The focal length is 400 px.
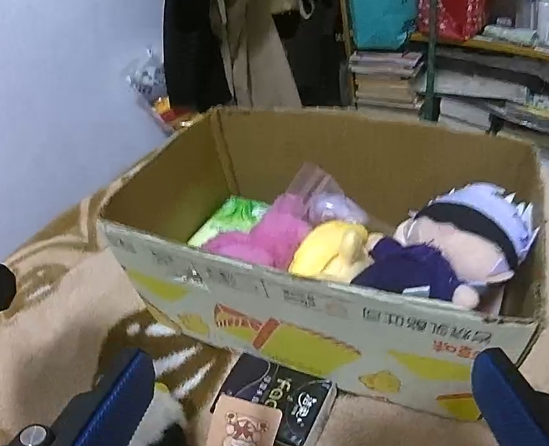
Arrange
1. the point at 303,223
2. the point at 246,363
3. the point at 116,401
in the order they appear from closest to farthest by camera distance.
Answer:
1. the point at 116,401
2. the point at 246,363
3. the point at 303,223

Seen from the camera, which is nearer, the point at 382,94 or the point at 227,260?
the point at 227,260

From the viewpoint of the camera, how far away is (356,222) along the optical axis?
0.258 m

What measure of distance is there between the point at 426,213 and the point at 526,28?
3.119 feet

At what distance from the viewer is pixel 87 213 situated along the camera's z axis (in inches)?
18.70

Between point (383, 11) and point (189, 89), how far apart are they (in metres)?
0.584

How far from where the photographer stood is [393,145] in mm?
263

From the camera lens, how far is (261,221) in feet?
0.932

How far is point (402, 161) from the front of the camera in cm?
26.7

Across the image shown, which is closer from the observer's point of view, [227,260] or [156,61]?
[227,260]

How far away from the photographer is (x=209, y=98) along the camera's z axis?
113.7cm

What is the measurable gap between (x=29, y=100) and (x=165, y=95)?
429mm

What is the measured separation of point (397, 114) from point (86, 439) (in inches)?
44.66

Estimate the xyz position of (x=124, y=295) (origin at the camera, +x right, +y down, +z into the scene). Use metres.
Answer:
(-0.135, 0.062, 0.332)

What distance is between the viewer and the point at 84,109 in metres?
1.109

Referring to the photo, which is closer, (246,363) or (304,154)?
(246,363)

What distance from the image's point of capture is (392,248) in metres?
0.195

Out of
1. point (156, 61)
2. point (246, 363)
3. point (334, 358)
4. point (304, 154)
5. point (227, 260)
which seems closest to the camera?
point (227, 260)

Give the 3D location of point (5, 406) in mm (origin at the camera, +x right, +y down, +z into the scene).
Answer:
(-232, 149, 253)

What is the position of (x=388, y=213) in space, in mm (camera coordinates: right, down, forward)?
(89, -7, 301)

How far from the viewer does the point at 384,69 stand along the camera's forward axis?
100.5 centimetres

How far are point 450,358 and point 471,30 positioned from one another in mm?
959

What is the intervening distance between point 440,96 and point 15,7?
1235 mm
